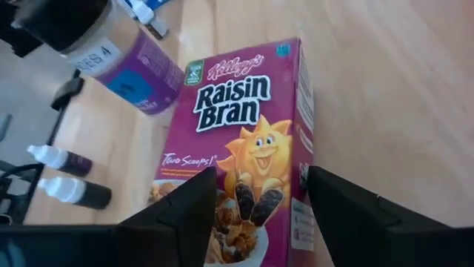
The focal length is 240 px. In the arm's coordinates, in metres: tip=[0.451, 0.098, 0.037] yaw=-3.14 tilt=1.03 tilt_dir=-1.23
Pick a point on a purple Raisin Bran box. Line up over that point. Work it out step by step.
Purple Raisin Bran box: at (248, 141)
Where the gripper would land: (260, 175)
Error right in the picture ≈ 0.000 m
Error up in the picture ≈ 0.011 m
Picture right, in the arm's axes = (cos(yaw), sin(yaw)) = (cos(-3.14), sin(-3.14)) = (-1.000, -0.002)
Picture up, in the arm's axes = (-sin(yaw), cos(yaw)) = (0.002, -1.000)
Move = error right * picture right + error up * picture up = 0.000 * (-1.000, -0.002) + 0.011 * (0.002, -1.000) = (0.000, -0.011) m
Target = tip + move = (0.451, 0.098) + (0.000, -0.011) = (0.451, 0.087) m
Length of the move = sqrt(0.000^2 + (-0.011)^2) = 0.011 m
Lined up already (within 0.02 m)? 0.011 < 0.02, so yes
